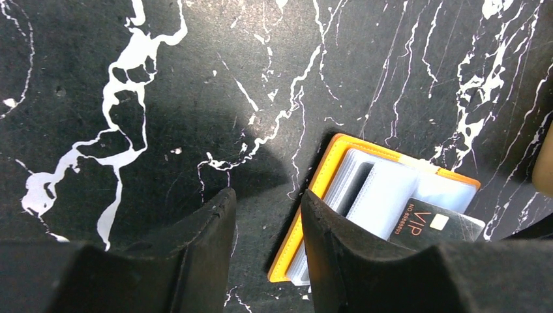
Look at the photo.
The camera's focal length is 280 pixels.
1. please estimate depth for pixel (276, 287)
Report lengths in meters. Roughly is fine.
About 0.19 meters from the camera.
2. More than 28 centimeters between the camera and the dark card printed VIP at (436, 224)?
No.
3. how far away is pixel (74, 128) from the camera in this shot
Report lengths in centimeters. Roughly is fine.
The camera is 11 centimeters from pixel (74, 128).
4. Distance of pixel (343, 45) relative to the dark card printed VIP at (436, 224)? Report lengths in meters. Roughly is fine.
About 0.14 meters.
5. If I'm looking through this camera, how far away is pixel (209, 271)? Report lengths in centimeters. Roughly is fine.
About 9 centimeters from the camera.
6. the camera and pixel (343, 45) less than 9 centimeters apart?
No.
